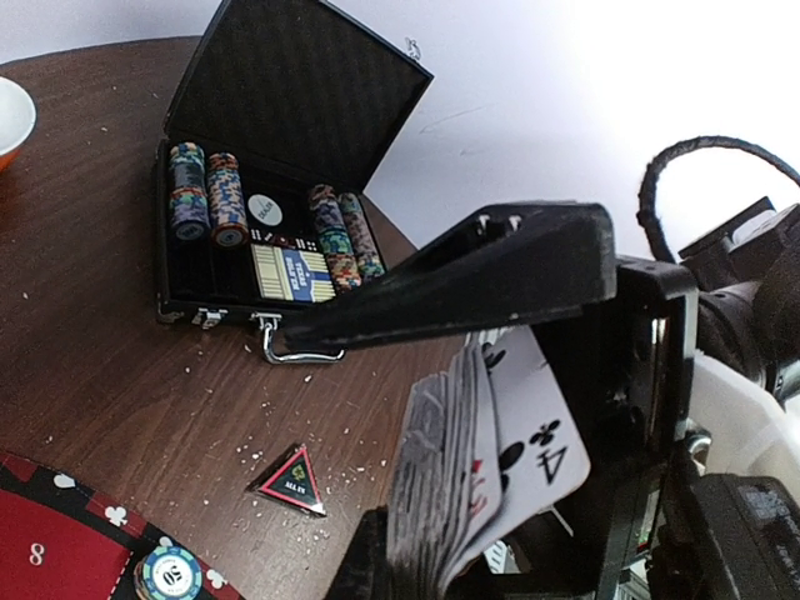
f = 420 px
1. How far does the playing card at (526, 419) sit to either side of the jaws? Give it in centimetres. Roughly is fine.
Right by 2 cm
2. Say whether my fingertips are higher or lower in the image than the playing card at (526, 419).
Lower
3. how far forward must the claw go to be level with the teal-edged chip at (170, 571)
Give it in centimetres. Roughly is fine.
~5 cm
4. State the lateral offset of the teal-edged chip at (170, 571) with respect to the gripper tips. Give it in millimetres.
Left by 154 mm
